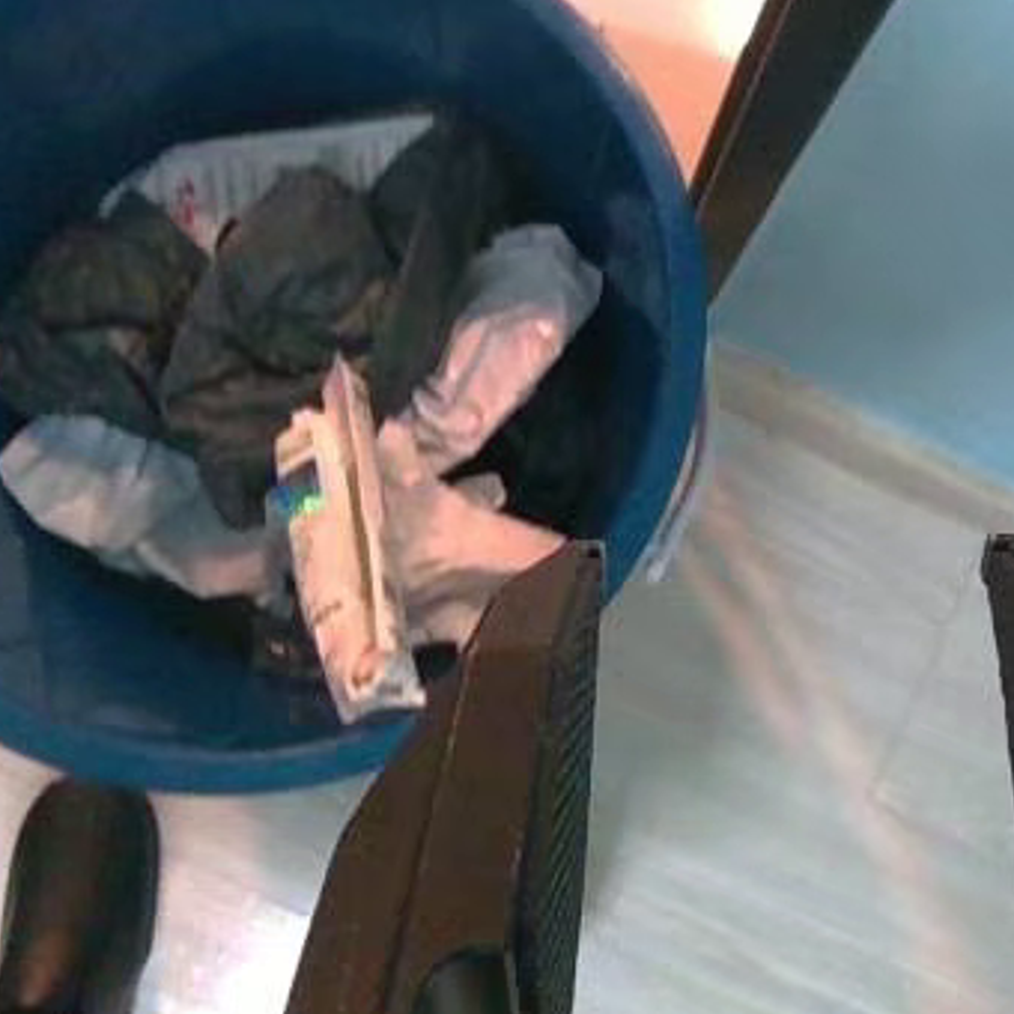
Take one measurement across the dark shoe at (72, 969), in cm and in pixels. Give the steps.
Actual size ≈ 6.1 cm
Opposite edges: (1, 957), (136, 981)
Size in the image = √((136 - 1)² + (981 - 957)²) = 137 px
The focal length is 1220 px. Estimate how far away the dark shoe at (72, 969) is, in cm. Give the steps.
Depth = focal length × actual size / size in the image = 1220 × 6.1 / 137 = 54.3 cm
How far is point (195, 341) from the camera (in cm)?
46.0
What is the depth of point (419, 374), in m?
0.483
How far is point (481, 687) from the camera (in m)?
0.084
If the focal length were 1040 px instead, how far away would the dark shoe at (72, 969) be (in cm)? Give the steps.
Depth = focal length × actual size / size in the image = 1040 × 6.1 / 137 = 46.3 cm
